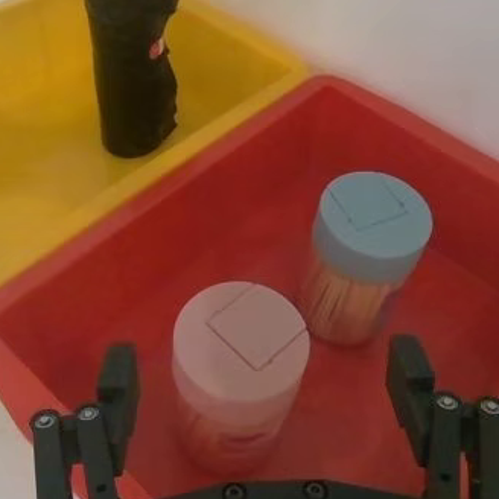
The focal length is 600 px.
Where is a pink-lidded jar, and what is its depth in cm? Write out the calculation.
Pixel: (239, 332)
Edge pixels: (173, 375), (301, 381)
Span in the image = √((301 - 173)² + (381 - 375)²) = 128 px
True span ≈ 4.5 cm
Depth = focal length · true span / span in the image = 600 · 4.5 / 128 = 21.1 cm
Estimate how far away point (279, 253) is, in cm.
34.6
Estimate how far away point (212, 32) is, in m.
0.38
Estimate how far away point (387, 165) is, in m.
0.34
